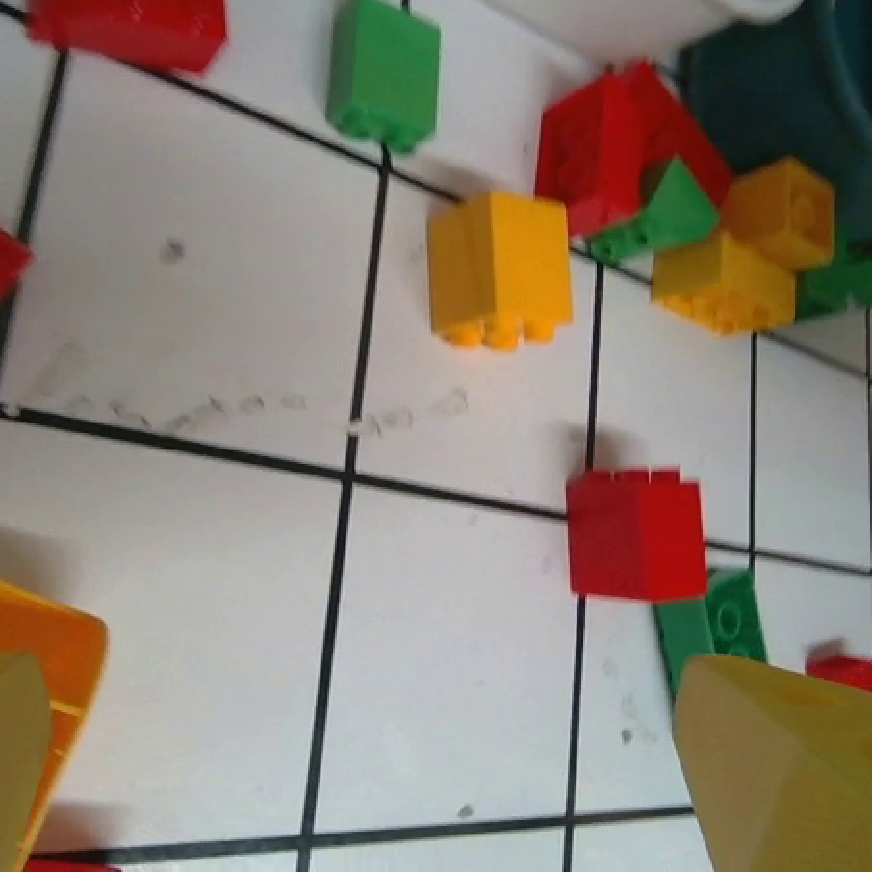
The green brick at (385, 49) doesn't move. Which way, right or left, does the white plastic tub at (616, 4) need to travel in the image to reach it?
Answer: left
Is the green brick at (385, 49) too wide to fit between gripper fingers opened all the way to 2 in?
Answer: nope
Imagine sliding the white plastic tub at (616, 4) to where the yellow brick at (497, 247) is: how far left/right, up/down and forward/back does it go, by the camera's axes? Answer in inches.
Answer: left: 1.9 in, down: 3.6 in, back: 1.4 in
